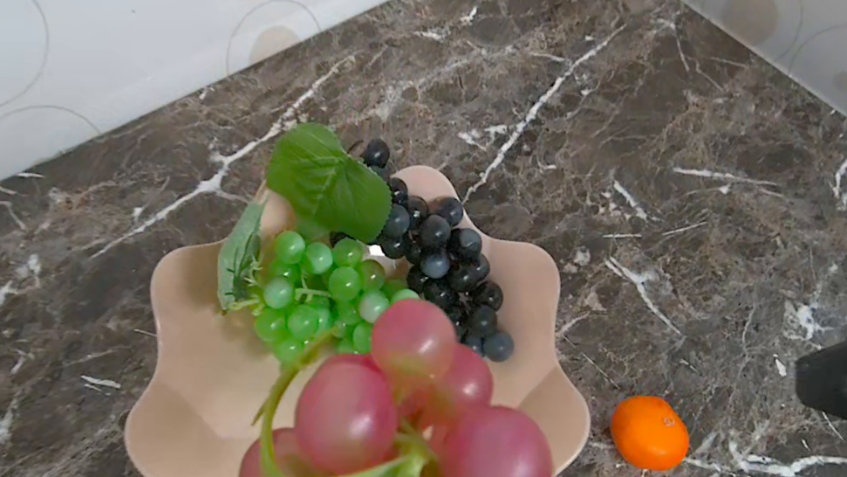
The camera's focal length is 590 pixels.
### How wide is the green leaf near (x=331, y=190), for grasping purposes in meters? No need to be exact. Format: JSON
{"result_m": 0.07}

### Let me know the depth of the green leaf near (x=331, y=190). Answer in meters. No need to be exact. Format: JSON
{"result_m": 0.34}

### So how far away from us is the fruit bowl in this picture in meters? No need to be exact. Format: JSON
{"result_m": 0.33}

